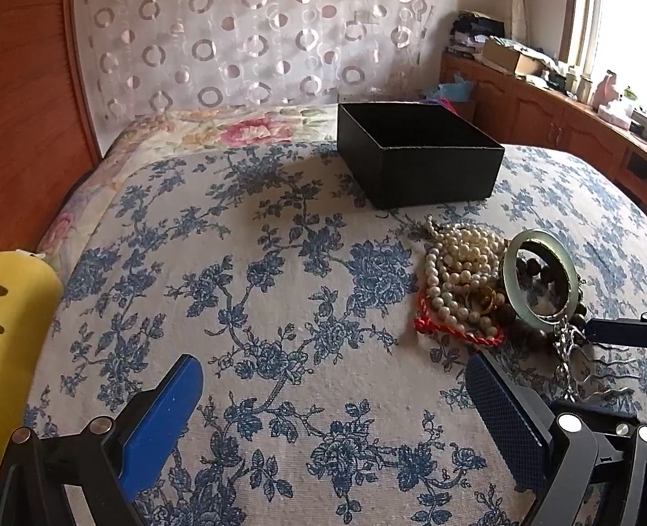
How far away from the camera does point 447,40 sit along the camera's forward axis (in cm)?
179.2

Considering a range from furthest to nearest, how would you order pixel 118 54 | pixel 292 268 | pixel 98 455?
pixel 118 54 → pixel 292 268 → pixel 98 455

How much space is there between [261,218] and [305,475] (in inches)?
7.72

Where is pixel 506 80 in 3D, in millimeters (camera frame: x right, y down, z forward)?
(1003, -1011, 1396)

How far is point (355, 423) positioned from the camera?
145 millimetres

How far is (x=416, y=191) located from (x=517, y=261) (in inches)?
4.08

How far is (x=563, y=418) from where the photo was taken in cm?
6.0

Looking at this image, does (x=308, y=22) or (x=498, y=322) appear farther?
(x=308, y=22)

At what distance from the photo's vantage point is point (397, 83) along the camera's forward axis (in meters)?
1.958

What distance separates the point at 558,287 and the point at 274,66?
81.60 inches

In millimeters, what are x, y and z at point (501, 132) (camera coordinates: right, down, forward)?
(1002, -744, 1553)

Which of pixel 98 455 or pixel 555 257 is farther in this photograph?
pixel 555 257

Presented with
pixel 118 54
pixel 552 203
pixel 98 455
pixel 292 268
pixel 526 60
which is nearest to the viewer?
pixel 98 455

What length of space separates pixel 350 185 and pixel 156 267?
0.612ft

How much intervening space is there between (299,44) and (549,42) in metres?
1.601

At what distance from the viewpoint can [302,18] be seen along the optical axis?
5.219 ft

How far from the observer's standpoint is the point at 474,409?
14.6cm

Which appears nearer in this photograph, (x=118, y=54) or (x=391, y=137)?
(x=391, y=137)

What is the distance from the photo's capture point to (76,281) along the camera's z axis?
0.684ft

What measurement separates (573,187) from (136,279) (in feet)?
1.620

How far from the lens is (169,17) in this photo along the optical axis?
4.546ft

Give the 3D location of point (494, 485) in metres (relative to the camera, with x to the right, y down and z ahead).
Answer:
(0.081, 0.107, 0.114)

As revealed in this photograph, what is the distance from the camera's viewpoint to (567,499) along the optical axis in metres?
0.036
